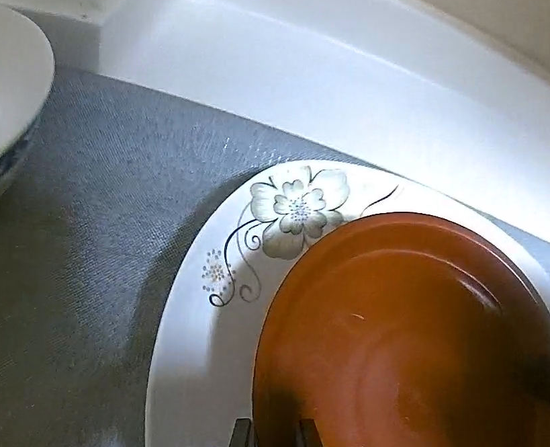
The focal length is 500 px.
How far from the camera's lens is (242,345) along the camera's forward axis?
7.39 inches

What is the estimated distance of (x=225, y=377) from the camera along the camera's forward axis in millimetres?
176

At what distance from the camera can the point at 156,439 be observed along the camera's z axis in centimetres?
14.4

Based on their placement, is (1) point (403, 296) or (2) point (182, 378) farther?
(1) point (403, 296)

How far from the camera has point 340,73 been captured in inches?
13.62

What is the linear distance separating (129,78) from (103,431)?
0.203 metres

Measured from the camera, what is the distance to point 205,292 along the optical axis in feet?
0.623

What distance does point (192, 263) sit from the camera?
0.190 meters

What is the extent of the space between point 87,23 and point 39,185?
0.089 metres

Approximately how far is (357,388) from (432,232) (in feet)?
0.237

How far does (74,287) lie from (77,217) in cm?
3.5

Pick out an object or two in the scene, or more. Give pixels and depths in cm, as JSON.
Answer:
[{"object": "grey mat", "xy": [36, 278], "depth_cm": 19.5}, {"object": "larger white flowered plate", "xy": [217, 292], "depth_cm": 19.4}, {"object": "brown plate", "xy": [400, 345], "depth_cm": 19.1}]

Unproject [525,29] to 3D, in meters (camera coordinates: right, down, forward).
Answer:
(0.188, -0.156, 0.331)

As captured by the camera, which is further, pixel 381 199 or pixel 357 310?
pixel 381 199

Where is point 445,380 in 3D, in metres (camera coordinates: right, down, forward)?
(0.071, 0.063, 0.191)

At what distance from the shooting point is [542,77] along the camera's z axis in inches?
13.64

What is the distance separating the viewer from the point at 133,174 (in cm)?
23.7

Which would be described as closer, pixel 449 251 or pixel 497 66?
pixel 449 251
